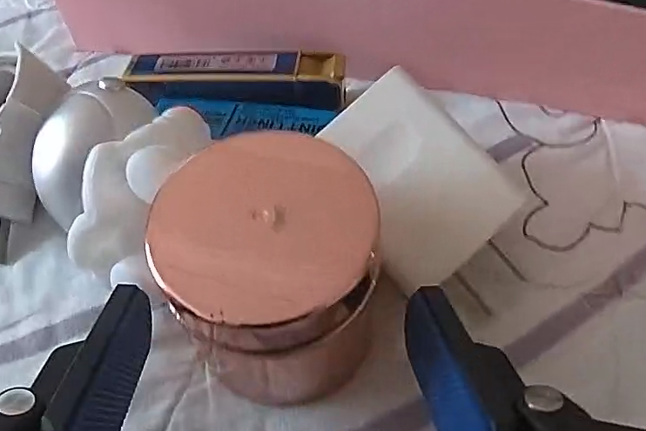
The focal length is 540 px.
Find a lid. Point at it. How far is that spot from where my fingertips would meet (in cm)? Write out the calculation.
Where the fingertips would meet: at (278, 310), depth ≈ 12.9 cm
Lid: at (263, 232), depth ≈ 9.8 cm
Ahead = object depth - fingertip depth = 9.8 - 12.9 = -3.1 cm
Right of the fingertips ≈ -0.3 cm
Down from the fingertips ≈ -2.4 cm
Straight-line distance = √(ahead² + right² + down²) = √((-3.1)² + (-0.3)² + (-2.4)²) = 3.9 cm
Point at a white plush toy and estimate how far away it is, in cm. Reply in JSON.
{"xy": [122, 177], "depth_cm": 11.9}
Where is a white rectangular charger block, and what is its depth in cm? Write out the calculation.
Position in the image: (441, 192)
Opposite edges: (346, 110), (474, 253)
Span in the image = √((474 - 346)² + (253 - 110)²) = 192 px
Actual span ≈ 4.8 cm
Distance = focal length · actual span / span in the image = 540 · 4.8 / 192 = 13.5 cm
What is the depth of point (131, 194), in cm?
11.7
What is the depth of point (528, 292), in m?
0.130
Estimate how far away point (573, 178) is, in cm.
15.1
